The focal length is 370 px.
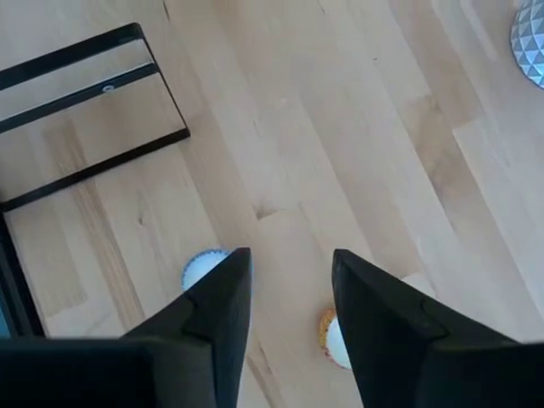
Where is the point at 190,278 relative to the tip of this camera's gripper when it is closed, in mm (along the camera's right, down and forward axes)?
(-82, 50, 226)

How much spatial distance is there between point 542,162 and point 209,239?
37.7cm

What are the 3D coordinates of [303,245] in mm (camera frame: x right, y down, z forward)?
(32, 43, 382)

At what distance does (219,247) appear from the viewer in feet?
1.229

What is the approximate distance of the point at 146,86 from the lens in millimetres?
389

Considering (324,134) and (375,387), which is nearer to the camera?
(375,387)

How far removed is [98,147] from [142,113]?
5.8cm

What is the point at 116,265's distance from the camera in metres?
0.365

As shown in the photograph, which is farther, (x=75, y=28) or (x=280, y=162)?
(x=280, y=162)

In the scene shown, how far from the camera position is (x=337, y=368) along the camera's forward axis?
1.214ft

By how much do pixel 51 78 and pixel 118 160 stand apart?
0.161 meters

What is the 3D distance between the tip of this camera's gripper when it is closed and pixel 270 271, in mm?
272

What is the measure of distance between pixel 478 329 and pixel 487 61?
1.504 ft

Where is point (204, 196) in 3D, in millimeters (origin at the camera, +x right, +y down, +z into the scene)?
(-70, -8, 380)

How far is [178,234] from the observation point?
373mm

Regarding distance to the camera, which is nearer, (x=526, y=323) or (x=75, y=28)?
(x=75, y=28)

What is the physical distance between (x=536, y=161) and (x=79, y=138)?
0.497 metres

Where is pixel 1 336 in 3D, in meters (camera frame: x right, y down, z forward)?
(-0.263, 0.129, 0.348)

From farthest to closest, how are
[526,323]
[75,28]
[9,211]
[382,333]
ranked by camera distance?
[526,323] > [9,211] > [75,28] > [382,333]

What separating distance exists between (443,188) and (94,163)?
37.1 cm

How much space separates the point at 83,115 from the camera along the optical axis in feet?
1.247

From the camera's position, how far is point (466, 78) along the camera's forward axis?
1.380 ft

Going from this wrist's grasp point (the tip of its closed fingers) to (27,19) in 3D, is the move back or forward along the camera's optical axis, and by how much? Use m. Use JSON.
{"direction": "forward", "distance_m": 0.128}

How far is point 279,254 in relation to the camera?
0.379m

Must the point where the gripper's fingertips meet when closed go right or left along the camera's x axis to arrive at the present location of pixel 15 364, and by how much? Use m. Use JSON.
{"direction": "left", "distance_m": 0.031}

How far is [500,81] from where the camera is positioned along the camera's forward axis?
423 millimetres

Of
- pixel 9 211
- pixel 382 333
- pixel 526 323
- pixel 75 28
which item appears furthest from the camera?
pixel 526 323
